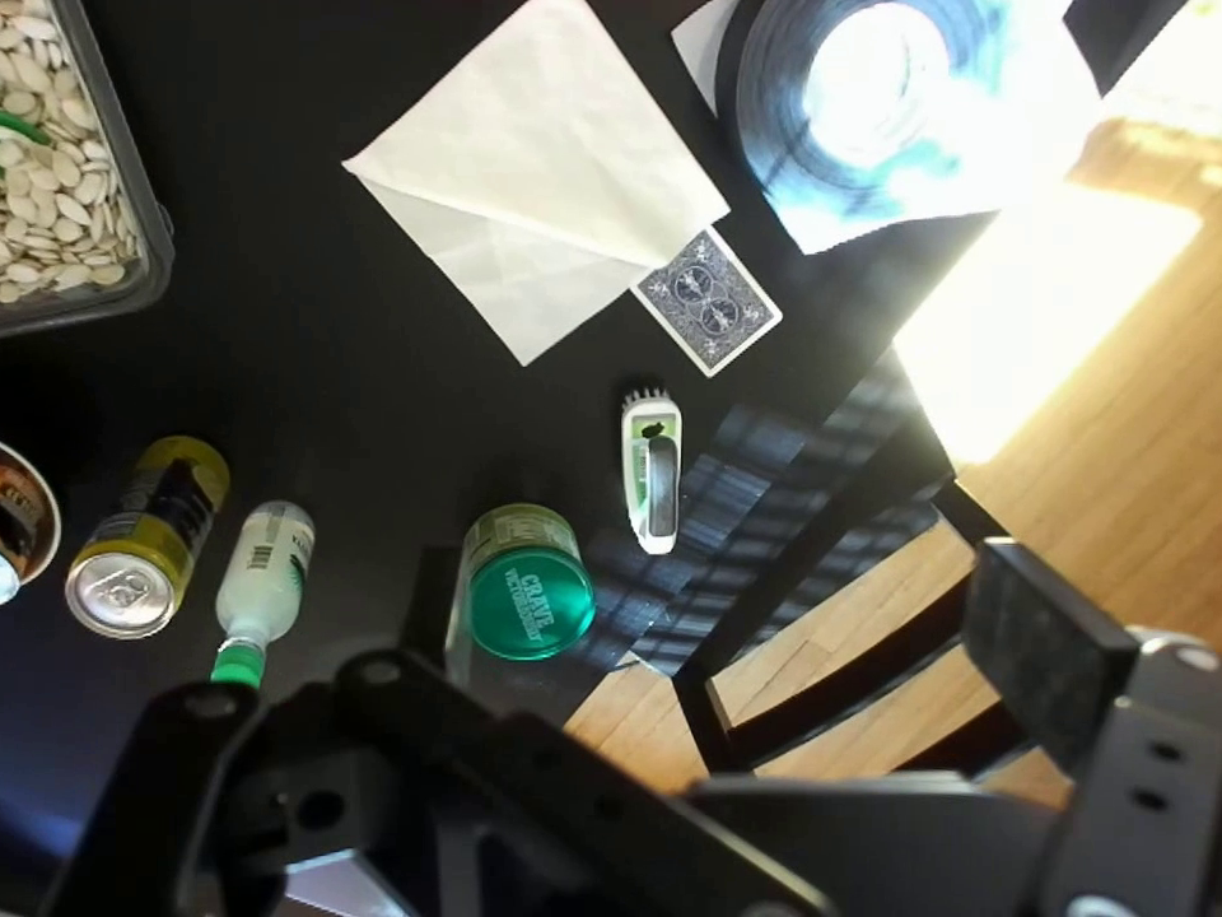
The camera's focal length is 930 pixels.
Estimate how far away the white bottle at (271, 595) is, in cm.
55.1
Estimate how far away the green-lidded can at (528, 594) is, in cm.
63.2
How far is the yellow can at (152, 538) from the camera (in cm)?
49.9
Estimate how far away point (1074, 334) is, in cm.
154.0
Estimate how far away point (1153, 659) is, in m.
0.117
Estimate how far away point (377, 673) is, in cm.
11.3
